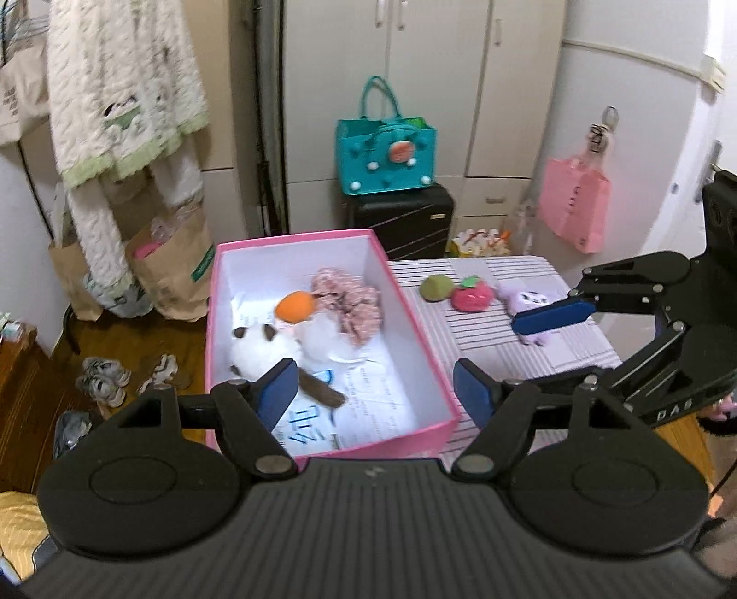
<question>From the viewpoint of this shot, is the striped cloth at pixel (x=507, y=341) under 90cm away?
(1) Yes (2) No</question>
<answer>1</answer>
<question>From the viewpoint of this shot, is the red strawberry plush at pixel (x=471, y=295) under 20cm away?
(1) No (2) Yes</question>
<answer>1</answer>
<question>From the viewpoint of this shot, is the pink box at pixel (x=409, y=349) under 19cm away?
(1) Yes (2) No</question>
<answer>2</answer>
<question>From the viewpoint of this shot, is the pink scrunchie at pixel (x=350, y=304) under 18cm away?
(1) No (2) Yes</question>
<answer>1</answer>
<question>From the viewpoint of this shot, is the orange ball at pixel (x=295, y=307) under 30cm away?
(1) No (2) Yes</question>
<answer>1</answer>
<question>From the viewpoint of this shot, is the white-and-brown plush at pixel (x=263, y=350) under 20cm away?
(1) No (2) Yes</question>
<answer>1</answer>
